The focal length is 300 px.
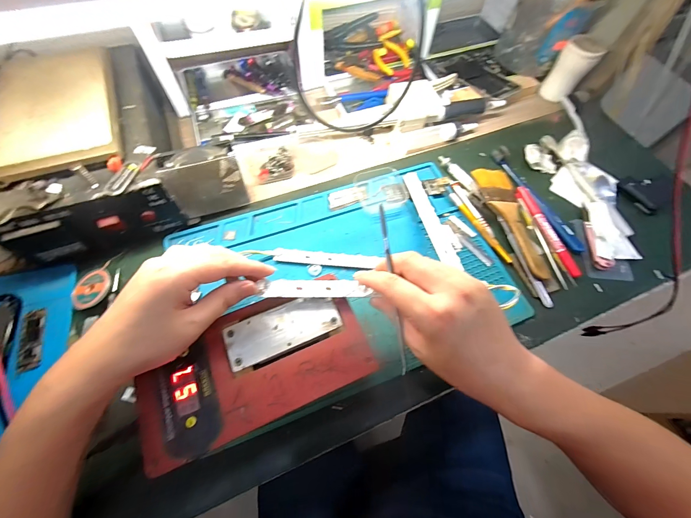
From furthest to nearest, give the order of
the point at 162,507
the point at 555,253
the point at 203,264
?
the point at 555,253, the point at 162,507, the point at 203,264

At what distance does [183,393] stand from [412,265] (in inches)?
8.46

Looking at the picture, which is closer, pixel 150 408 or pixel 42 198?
pixel 150 408

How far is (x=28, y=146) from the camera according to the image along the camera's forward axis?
0.292 meters

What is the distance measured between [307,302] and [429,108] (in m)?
0.356

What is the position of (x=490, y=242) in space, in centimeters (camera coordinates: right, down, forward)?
(18.5, -2.1, 37.9)

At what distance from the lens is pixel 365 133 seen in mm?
470

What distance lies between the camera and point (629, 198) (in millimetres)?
423

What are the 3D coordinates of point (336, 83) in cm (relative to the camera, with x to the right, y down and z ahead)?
(-1.6, -30.3, 51.4)

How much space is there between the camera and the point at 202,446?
0.227m

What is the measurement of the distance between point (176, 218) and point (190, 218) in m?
0.017

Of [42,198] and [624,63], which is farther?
[624,63]

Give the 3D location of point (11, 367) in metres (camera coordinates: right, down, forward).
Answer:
(-0.330, 0.107, 0.294)

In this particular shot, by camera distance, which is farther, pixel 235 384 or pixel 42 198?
pixel 42 198

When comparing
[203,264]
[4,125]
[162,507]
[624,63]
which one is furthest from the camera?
[624,63]

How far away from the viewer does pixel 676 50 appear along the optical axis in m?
0.344

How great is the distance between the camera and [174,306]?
219mm

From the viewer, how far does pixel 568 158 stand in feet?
1.430

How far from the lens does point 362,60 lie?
1.675ft

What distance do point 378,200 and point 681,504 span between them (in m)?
0.378

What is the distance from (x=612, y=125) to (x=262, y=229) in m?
0.597

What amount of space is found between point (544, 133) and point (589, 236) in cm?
18.8

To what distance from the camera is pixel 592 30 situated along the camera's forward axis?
19.01 inches
